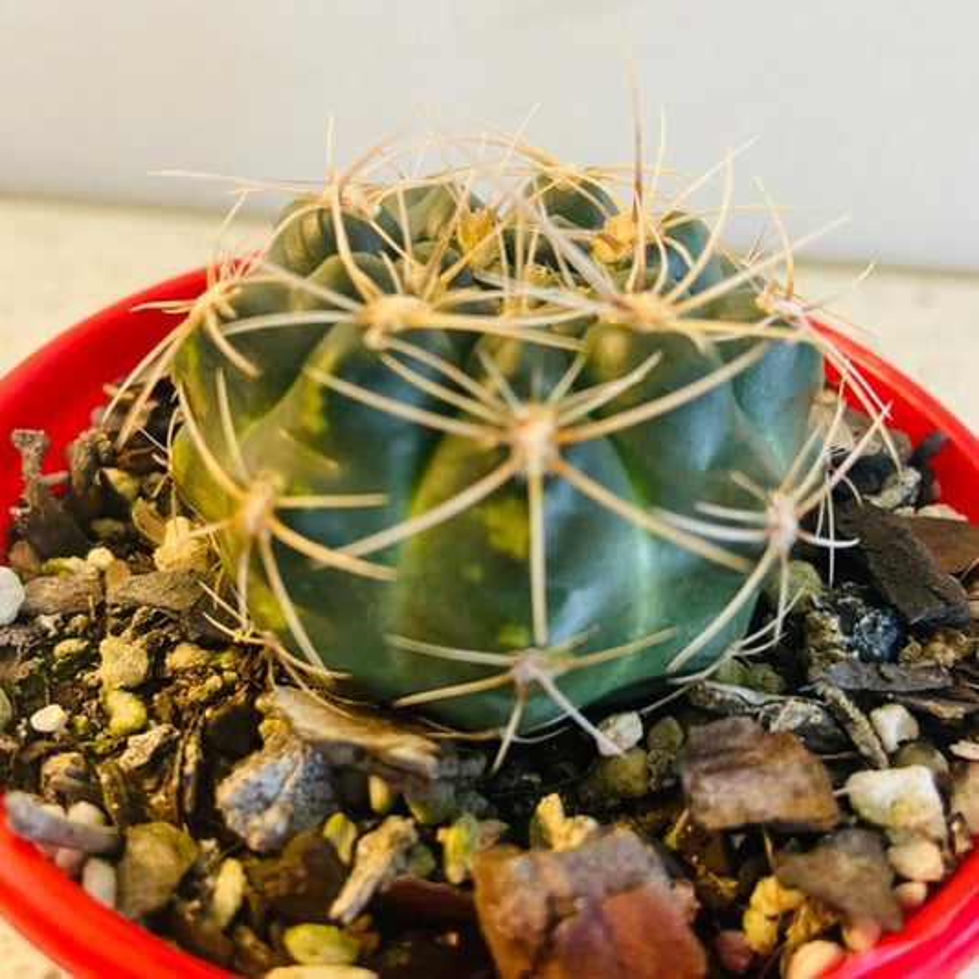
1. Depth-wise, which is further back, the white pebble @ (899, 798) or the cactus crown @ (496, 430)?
The white pebble
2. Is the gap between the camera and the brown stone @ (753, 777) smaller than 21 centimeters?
Yes
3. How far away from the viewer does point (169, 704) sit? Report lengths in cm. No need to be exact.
16 centimeters
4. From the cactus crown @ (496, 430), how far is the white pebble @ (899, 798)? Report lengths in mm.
45 millimeters
